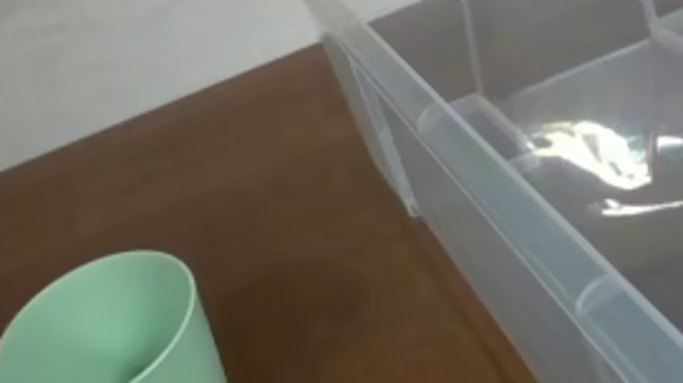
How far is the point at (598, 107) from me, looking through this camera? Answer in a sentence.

The picture puts the point at (598, 107) at a depth of 446 mm.

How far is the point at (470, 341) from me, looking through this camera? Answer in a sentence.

The picture puts the point at (470, 341) at a depth of 342 mm.

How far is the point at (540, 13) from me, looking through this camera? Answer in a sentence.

The picture puts the point at (540, 13) at a depth of 466 mm.

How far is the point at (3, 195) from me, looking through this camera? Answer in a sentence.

The picture puts the point at (3, 195) at a depth of 572 mm.

